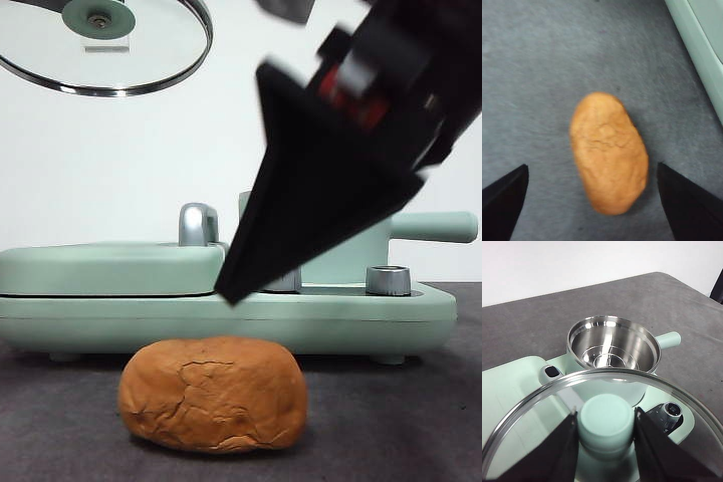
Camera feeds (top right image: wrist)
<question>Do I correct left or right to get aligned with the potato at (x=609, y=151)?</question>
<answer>right</answer>
